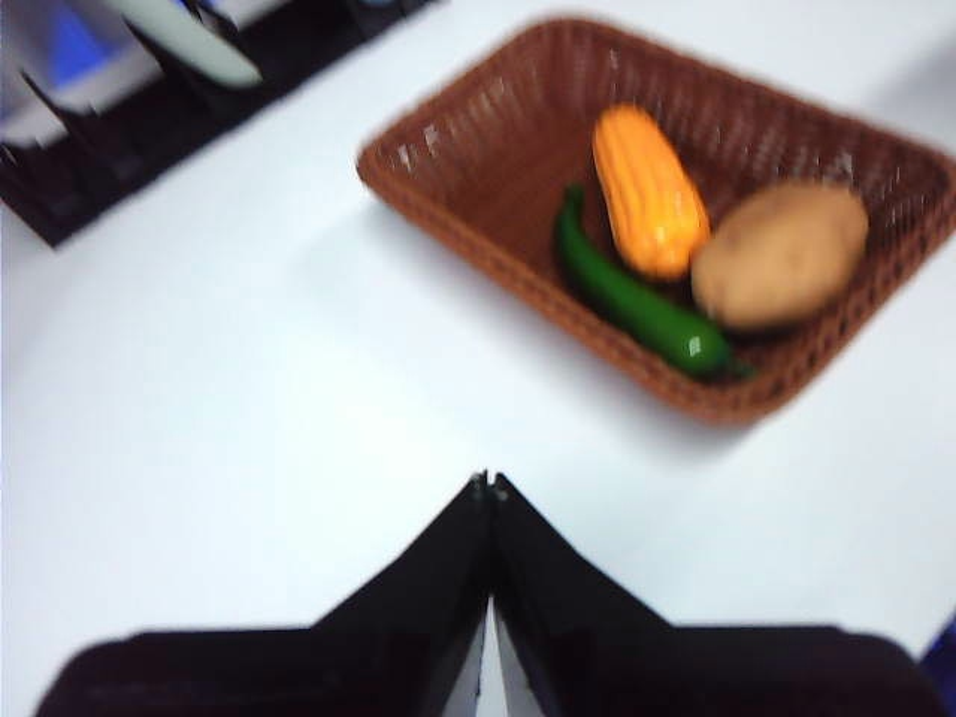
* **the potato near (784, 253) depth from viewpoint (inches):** 12.4
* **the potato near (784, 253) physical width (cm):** 8.9
